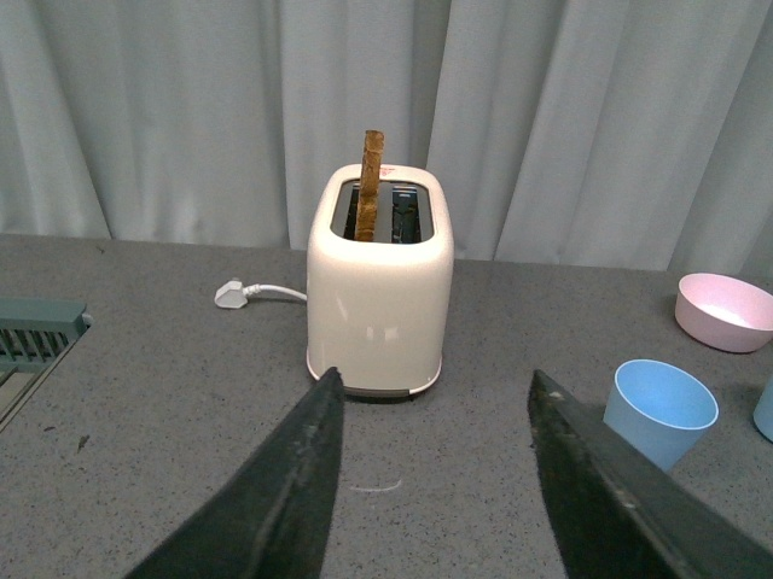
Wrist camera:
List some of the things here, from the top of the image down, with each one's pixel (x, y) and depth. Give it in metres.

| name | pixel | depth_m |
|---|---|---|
| white toaster | [378, 309] | 0.405 |
| pink bowl | [722, 313] | 0.633 |
| blue cup | [658, 408] | 0.418 |
| blue cup | [763, 410] | 0.464 |

